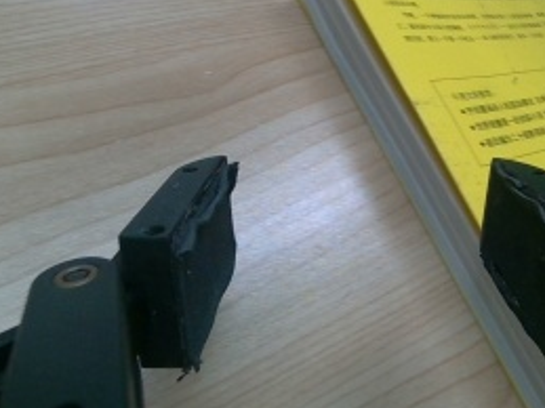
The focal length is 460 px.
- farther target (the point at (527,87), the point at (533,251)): point at (527,87)
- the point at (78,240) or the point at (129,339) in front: point at (129,339)
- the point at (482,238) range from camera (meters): 0.099
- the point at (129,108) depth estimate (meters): 0.147
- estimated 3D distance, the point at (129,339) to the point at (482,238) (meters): 0.076
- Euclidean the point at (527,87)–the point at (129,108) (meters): 0.143
